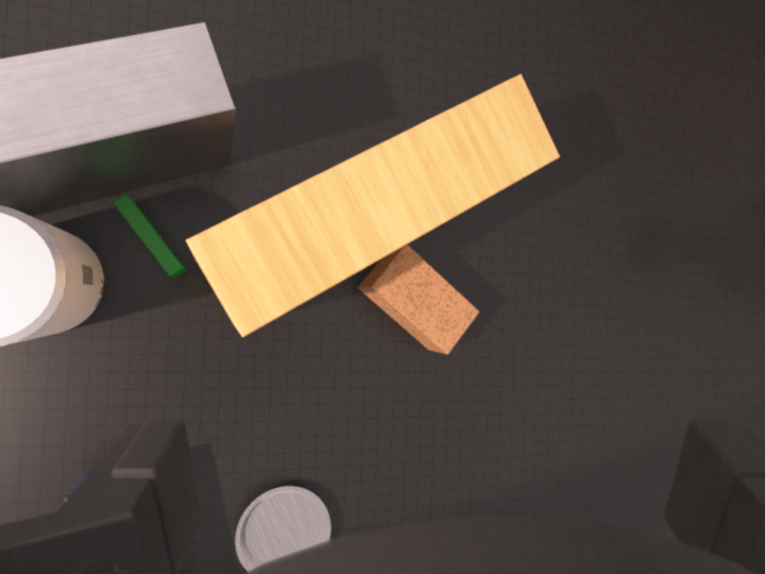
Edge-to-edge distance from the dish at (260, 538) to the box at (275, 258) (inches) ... 5.1 inches
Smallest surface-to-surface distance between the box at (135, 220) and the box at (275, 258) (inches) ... 0.4 inches
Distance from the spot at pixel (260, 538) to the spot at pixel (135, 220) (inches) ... 10.1 inches
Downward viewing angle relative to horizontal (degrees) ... 72°
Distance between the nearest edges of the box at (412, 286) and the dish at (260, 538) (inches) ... 5.9 inches
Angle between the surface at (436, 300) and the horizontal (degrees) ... 0°
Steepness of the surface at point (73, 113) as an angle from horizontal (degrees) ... 0°
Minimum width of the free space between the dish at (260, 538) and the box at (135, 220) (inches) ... 7.0 inches
